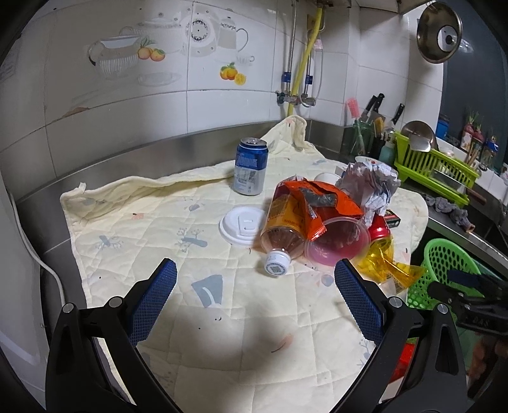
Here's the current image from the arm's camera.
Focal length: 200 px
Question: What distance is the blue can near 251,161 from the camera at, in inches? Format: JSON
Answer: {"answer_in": 14.9}

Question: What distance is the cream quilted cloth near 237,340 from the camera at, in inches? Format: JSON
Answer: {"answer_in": 6.7}

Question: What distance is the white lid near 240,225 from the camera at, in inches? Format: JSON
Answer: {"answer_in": 12.2}

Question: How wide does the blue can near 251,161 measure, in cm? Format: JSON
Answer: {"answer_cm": 6.3}

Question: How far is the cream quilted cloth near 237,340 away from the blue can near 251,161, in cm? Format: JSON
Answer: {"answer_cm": 30.9}

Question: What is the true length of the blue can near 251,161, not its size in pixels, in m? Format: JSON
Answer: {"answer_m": 0.119}

